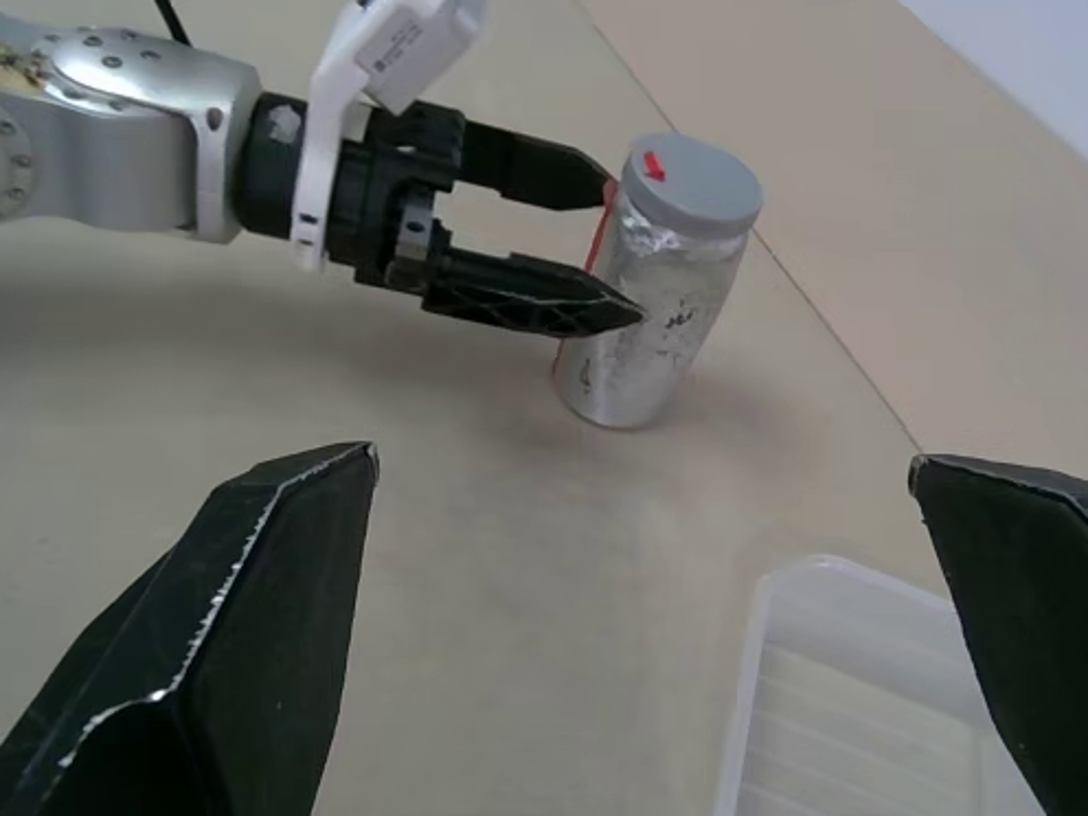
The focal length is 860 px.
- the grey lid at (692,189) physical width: 4.9 centimeters
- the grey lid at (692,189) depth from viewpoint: 29.8 centimeters
